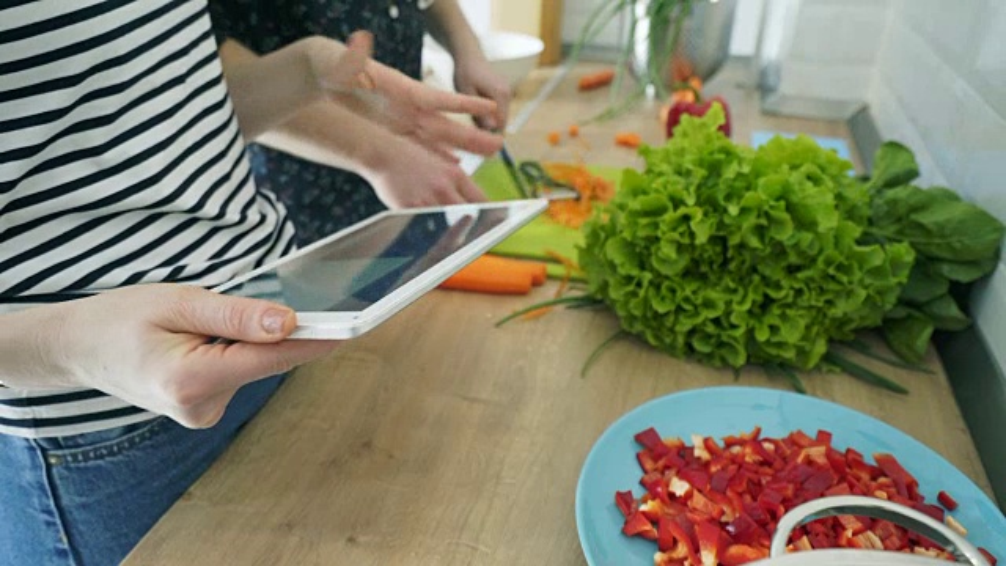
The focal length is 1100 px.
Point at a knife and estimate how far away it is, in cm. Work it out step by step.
Pixel: (535, 180)
Opposite edges: (500, 156), (577, 198)
Apparent size = sqrt((577 - 500)^2 + (198 - 156)^2) = 88 px
Real size: about 9.3 cm
Distance from the camera = focal length * real size / apparent size = 1100 * 9.3 / 88 = 116.2 cm
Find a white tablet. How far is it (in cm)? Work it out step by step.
Pixel: (381, 264)
Opposite edges: (214, 290), (544, 205)
Apparent size = sqrt((544 - 214)^2 + (290 - 205)^2) = 341 px
Real size: about 23.4 cm
Distance from the camera = focal length * real size / apparent size = 1100 * 23.4 / 341 = 75.5 cm
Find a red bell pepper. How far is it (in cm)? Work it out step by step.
Pixel: (695, 112)
Opposite edges: (667, 117), (728, 110)
Apparent size = sqrt((728 - 667)^2 + (117 - 110)^2) = 61 px
Real size: about 6.7 cm
Distance from the camera = focal length * real size / apparent size = 1100 * 6.7 / 61 = 120.8 cm
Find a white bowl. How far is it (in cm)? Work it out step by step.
Pixel: (511, 54)
Opposite edges: (480, 40), (536, 65)
Apparent size = sqrt((536 - 480)^2 + (65 - 40)^2) = 61 px
Real size: about 8.0 cm
Distance from the camera = focal length * real size / apparent size = 1100 * 8.0 / 61 = 144.3 cm
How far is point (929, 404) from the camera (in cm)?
85.8
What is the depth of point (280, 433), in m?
0.816
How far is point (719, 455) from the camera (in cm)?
76.9
